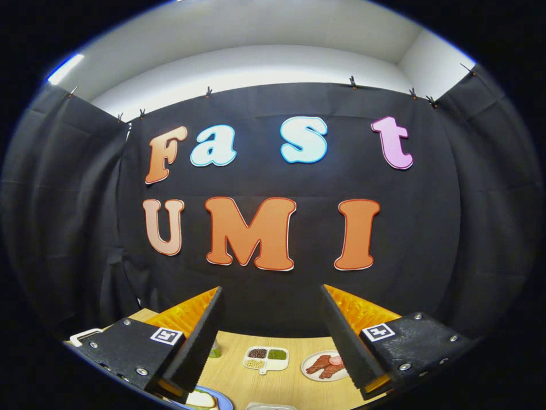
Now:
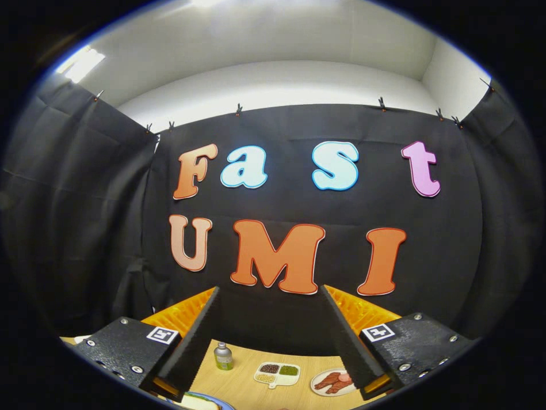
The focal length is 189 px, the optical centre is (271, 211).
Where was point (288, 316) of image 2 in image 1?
[268, 294]
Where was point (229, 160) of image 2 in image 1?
[199, 141]
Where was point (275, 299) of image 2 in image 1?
[252, 277]
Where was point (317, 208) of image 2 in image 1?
[287, 182]
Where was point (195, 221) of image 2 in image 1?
[167, 204]
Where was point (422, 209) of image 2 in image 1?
[394, 181]
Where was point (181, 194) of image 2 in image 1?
[153, 178]
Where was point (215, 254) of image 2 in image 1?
[189, 236]
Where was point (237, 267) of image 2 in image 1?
[212, 247]
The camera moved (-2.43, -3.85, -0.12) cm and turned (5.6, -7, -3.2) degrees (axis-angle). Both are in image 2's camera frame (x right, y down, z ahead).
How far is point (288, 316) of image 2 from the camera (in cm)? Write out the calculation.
Match in image 1: (268, 294)
Lens distortion: too large to triangulate
Estimated depth ≈ 65.8 cm
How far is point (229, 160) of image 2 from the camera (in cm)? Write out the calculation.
Match in image 1: (199, 141)
Lens distortion: too large to triangulate
Estimated depth ≈ 89.4 cm
